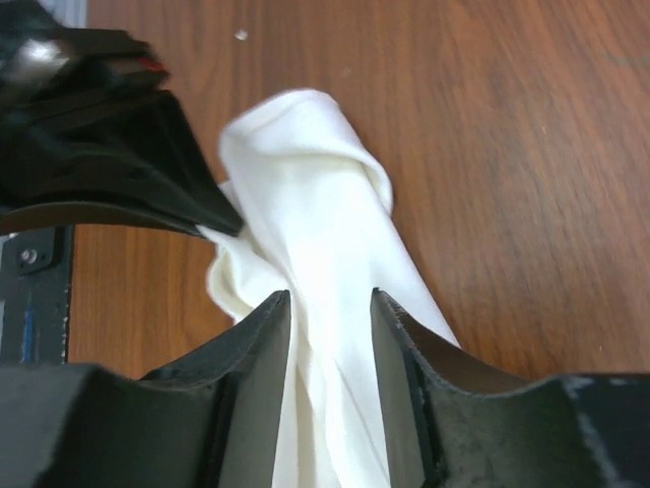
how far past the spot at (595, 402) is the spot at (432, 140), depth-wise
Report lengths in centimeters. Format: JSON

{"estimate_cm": 17.4}

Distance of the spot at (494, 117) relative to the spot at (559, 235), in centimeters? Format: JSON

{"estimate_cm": 6.5}

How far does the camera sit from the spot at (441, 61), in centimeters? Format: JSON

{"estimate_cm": 21.0}

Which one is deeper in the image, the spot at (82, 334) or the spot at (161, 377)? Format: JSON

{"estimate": "spot at (82, 334)"}

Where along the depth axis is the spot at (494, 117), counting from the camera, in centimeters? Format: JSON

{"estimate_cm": 19.1}

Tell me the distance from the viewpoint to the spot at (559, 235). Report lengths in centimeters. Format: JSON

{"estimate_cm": 16.9}

